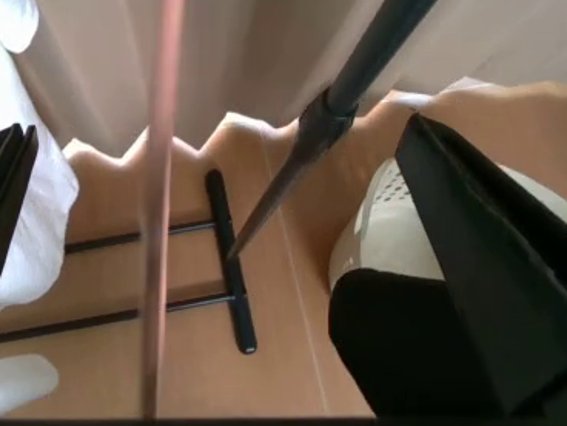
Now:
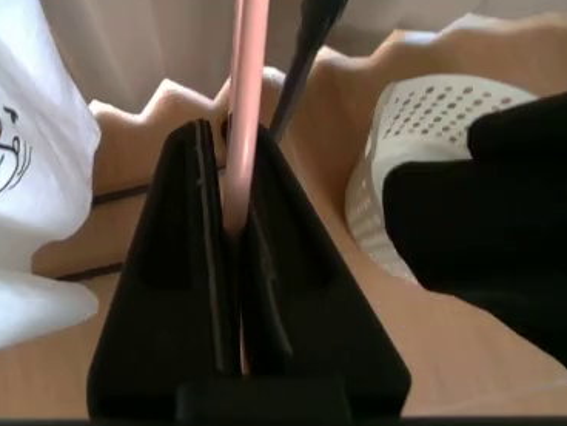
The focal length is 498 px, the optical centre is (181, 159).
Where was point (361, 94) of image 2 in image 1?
[354, 153]
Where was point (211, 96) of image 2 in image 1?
[197, 146]
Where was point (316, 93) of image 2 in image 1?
hidden
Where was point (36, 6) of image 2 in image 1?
[11, 73]
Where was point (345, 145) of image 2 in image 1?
[333, 205]
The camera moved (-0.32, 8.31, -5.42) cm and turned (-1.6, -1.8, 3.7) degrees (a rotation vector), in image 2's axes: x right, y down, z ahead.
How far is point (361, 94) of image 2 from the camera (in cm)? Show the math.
Match in image 1: (354, 153)
Lens distortion: small
Without the rotation = (354, 153) rotated by (1.6, 1.8, -3.7) degrees = (371, 127)
Parallax in y = 127 − 94 = 33 px
Pixels from centre = 127 − 159 = -32 px
Depth = (focal length × move down − pixels from centre × move ahead) ÷ parallax = (498 × 8.31 − (-32) × (-5.42)) ÷ 33 = (4138.38 − 173.44) ÷ 33 = 3964.94 ÷ 33 = 120.1 cm
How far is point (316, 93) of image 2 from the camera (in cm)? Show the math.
Match in image 1: hidden, so can't triangulate
Depth by eye ≈ 122.1 cm
